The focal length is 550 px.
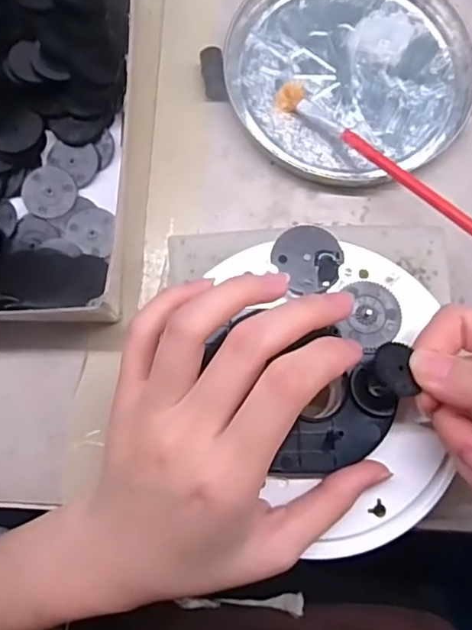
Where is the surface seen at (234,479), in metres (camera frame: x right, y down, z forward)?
(0.000, 0.049, 0.164)

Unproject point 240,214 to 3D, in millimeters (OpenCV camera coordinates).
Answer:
(2, -51, 281)

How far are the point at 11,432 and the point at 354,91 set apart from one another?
0.247m

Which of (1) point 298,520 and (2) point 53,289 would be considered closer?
(1) point 298,520

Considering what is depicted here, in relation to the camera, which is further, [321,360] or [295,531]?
[295,531]

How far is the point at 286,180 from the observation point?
0.935 ft

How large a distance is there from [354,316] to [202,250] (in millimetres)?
75

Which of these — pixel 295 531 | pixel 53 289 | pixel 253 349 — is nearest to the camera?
pixel 253 349

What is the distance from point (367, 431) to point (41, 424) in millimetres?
150

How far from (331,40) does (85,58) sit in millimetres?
132

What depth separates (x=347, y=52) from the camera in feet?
0.985

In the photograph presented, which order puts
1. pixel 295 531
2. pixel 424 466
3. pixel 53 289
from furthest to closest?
1. pixel 53 289
2. pixel 424 466
3. pixel 295 531

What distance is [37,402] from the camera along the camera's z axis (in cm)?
25.9

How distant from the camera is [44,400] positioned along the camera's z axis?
0.259 metres

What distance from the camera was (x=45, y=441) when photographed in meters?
0.255

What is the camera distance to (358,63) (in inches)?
11.78

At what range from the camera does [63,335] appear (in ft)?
0.860

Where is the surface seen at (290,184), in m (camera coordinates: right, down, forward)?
(0.028, -0.067, 0.285)

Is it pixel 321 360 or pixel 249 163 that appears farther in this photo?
pixel 249 163

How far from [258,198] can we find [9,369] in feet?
0.491

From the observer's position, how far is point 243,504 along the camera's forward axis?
169 mm

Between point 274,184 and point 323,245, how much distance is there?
7.1 cm

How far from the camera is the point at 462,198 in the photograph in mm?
286
